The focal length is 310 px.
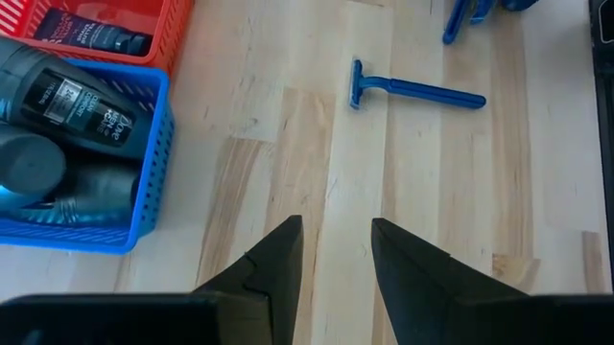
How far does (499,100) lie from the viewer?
26.5cm

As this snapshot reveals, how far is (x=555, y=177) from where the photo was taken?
25.4 centimetres

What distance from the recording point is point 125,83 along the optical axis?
198mm

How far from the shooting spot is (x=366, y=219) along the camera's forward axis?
23.8 centimetres

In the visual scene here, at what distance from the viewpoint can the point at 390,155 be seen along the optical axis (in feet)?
0.817

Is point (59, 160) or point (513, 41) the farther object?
point (513, 41)

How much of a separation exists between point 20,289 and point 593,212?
437 millimetres

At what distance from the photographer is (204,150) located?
0.241 meters

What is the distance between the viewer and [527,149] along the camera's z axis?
10.14 inches

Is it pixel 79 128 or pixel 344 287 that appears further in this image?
pixel 344 287

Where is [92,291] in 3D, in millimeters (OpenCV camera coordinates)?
(-153, 82, 216)

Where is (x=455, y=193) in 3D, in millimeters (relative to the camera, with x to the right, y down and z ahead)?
(116, 14, 247)

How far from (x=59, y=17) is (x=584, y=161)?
17.43 inches

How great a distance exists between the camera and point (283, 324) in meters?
0.072

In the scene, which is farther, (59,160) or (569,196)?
(569,196)

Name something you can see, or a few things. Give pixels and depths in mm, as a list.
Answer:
- blue basket [144,182]: 180 mm

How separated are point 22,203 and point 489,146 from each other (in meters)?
0.315

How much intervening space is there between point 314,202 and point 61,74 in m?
0.176
